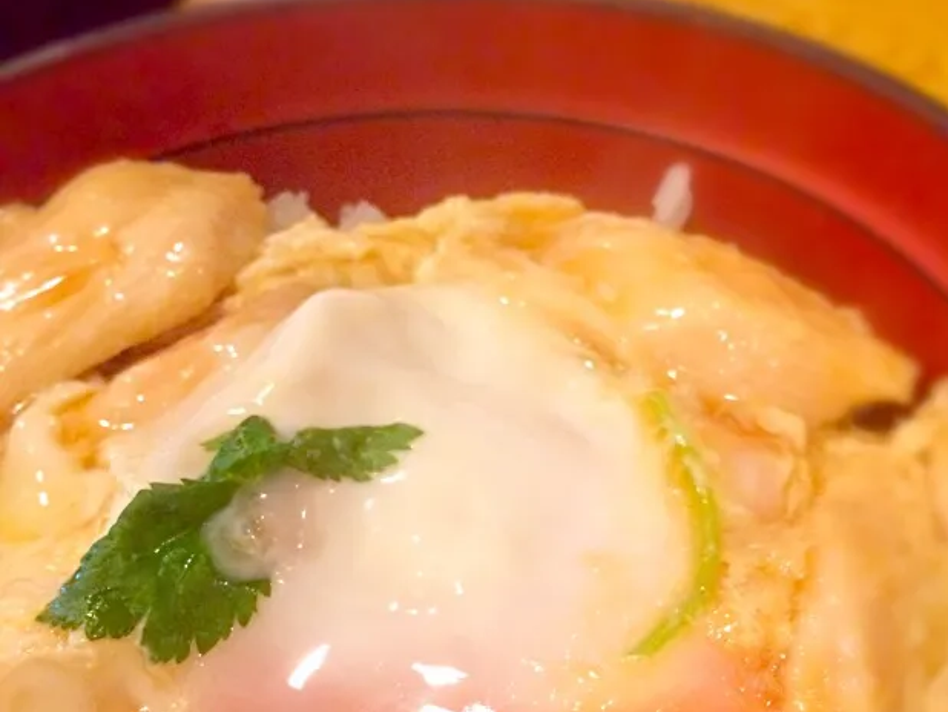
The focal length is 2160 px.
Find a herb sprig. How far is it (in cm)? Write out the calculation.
Location: (177, 547)
Opposite edges: (69, 629), (407, 424)
Apparent span = √((407 - 69)² + (629 - 424)²) = 395 px
Actual span ≈ 4.0 cm
Distance from the camera = focal length · actual span / apparent span = 2160 · 4.0 / 395 = 21.9 cm
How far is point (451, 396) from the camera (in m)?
0.233
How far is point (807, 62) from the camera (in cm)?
25.0
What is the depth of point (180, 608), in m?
0.217
